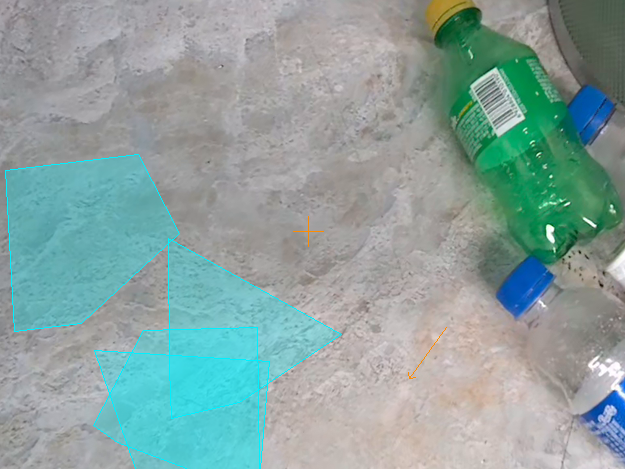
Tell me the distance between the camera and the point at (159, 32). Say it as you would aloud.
thirty-six centimetres
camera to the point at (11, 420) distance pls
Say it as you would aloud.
thirty centimetres
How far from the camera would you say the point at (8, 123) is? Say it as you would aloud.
thirty-five centimetres
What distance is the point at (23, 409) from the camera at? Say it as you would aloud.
thirty-one centimetres
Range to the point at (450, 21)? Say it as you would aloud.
thirty-one centimetres
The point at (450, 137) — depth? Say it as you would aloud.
thirty-three centimetres
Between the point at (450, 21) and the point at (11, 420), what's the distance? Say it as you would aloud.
twenty-nine centimetres
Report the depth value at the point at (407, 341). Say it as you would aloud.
thirty centimetres
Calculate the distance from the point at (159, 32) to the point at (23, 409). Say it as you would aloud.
twenty centimetres
